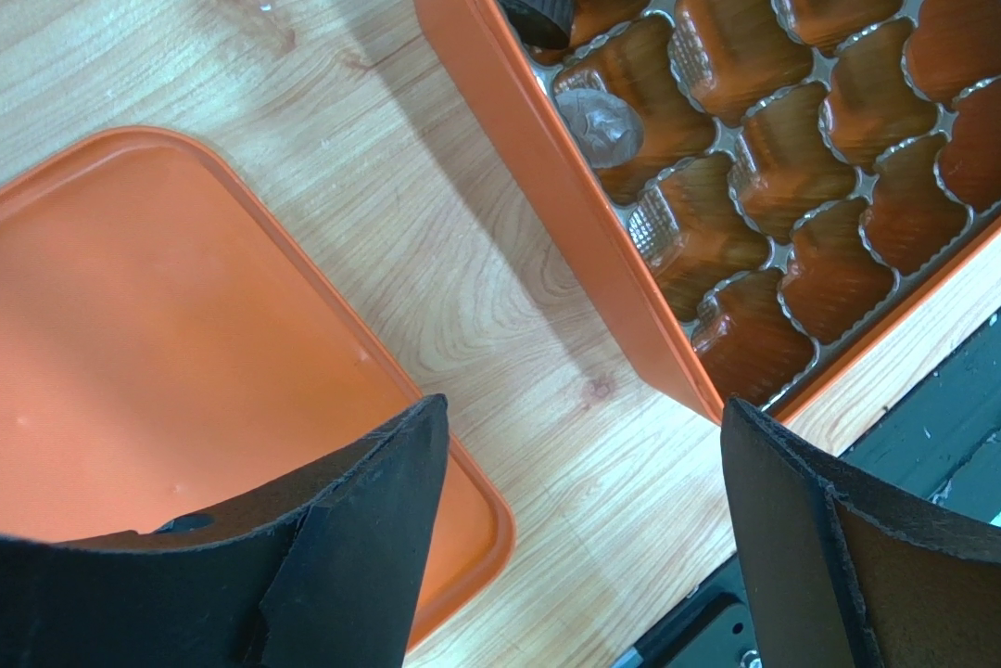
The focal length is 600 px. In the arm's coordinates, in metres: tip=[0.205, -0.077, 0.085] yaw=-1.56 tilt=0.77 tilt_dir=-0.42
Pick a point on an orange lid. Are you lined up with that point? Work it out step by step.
Orange lid: pixel (152, 321)
Going straight down, the gripper lands at: (504, 352)
Gap right in the image ≈ -0.107 m
Gap up in the image ≈ 0.018 m
Image right, in the arm's axes = (cos(yaw), sin(yaw)) = (cos(-1.56), sin(-1.56)) = (0.011, -1.000)
Image up, in the arm's axes = (-sin(yaw), cos(yaw)) = (1.000, 0.011)
Move = gap right × image right + gap up × image up = -0.107 × (0.011, -1.000) + 0.018 × (1.000, 0.011) = (0.017, 0.107) m
New position = tip + move = (0.205, -0.077) + (0.017, 0.107) = (0.222, 0.030) m
Distance to move = √(0.017² + 0.107²) = 0.108 m
Lined up (within 0.02 m)? 0.108 ≥ 0.02, so no
